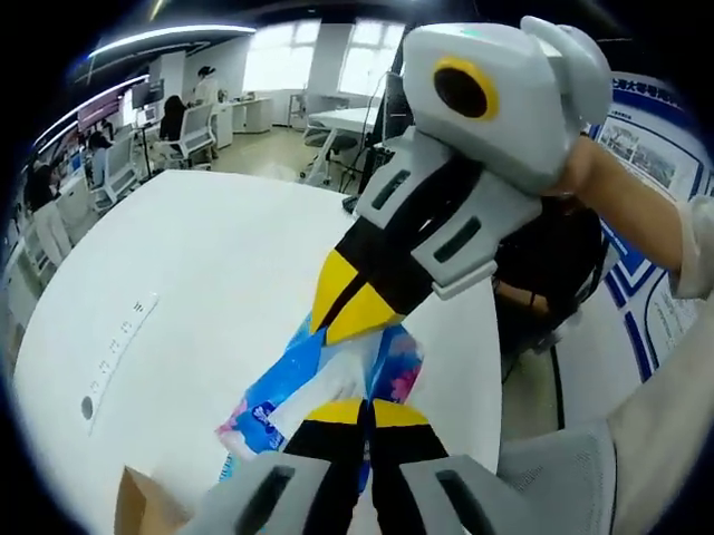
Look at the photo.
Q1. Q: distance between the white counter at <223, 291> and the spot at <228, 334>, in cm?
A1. It's about 8.0 centimeters.

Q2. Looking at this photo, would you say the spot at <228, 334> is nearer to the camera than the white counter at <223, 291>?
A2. yep

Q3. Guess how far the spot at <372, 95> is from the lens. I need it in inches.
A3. The spot at <372, 95> sits about 116.2 inches away.

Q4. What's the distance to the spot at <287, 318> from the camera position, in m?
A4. Somewhere near 0.313 meters.

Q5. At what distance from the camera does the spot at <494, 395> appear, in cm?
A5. Somewhere near 28.9 centimeters.

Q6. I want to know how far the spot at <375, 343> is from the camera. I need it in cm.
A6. Around 12.2 centimeters.

